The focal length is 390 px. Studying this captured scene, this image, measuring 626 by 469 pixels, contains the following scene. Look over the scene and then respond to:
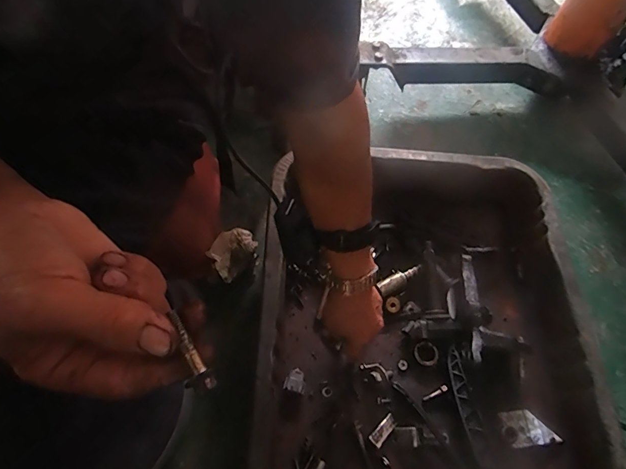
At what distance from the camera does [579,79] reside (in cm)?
73.4

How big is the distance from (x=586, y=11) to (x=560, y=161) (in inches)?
10.77

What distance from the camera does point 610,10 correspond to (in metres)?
0.678

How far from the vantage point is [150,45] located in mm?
315

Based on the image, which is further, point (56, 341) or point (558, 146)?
point (558, 146)

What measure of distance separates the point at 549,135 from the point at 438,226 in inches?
13.79

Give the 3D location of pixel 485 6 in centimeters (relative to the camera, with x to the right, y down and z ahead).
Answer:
(43.3, -57.3, 97.5)

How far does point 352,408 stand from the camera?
0.536 m

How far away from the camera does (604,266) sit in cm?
65.0

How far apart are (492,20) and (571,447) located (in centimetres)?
93.4

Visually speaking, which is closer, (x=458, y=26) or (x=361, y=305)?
(x=361, y=305)

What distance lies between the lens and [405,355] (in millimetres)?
579

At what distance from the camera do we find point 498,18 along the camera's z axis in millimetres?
961

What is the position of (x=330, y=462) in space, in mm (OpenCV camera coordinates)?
(23, 293, 504)

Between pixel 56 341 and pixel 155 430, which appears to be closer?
pixel 56 341

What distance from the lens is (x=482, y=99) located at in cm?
83.1

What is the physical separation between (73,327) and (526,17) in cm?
106.2

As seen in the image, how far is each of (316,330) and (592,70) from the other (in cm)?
73.1

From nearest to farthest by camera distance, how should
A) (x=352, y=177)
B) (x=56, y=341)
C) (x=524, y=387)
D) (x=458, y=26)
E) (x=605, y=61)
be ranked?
1. (x=56, y=341)
2. (x=352, y=177)
3. (x=524, y=387)
4. (x=605, y=61)
5. (x=458, y=26)

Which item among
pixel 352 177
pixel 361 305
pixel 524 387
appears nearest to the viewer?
pixel 352 177

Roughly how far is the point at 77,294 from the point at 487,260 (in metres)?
0.642

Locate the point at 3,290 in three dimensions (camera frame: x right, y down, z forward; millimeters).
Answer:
(-130, 24, 172)

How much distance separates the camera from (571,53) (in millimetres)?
762
